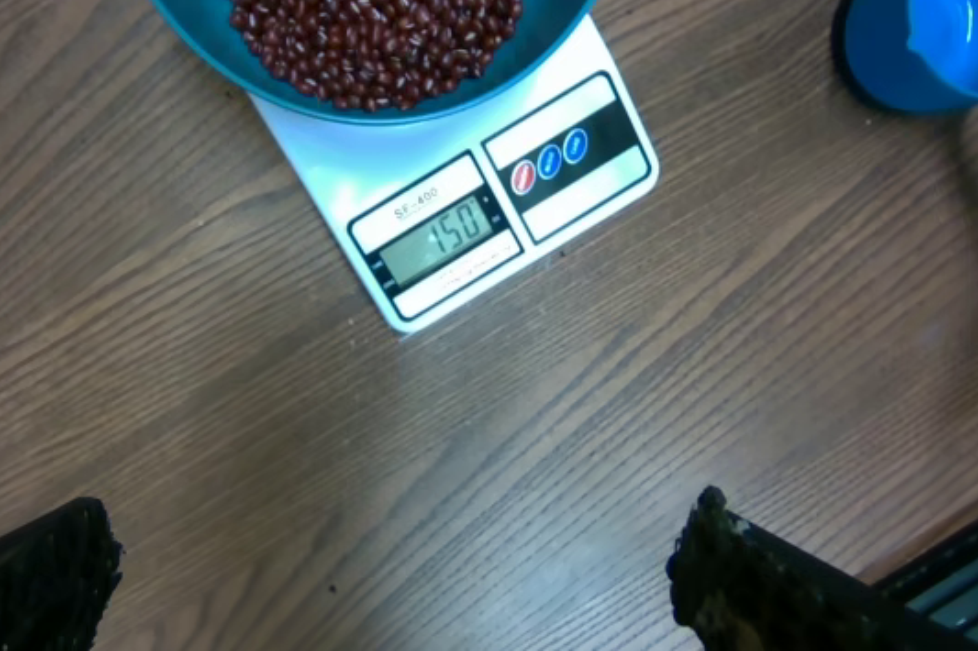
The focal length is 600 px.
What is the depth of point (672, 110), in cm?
30.2
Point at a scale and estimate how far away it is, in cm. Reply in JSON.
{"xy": [455, 193], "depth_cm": 28.0}
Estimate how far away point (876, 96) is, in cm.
29.7
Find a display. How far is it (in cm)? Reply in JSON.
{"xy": [455, 230], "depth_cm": 28.6}
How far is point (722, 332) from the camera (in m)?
0.316
